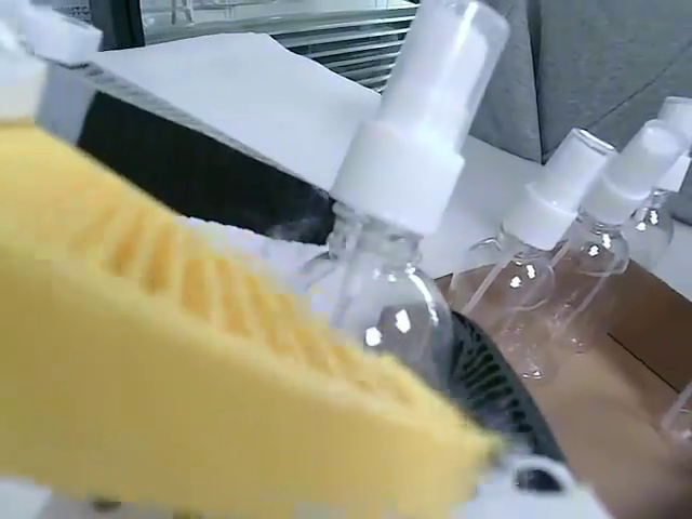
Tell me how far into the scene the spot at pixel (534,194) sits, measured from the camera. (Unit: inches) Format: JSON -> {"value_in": 7.0}
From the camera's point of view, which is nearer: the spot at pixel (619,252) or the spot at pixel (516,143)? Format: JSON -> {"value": "spot at pixel (619,252)"}
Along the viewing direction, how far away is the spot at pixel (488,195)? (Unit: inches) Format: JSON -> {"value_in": 19.3}
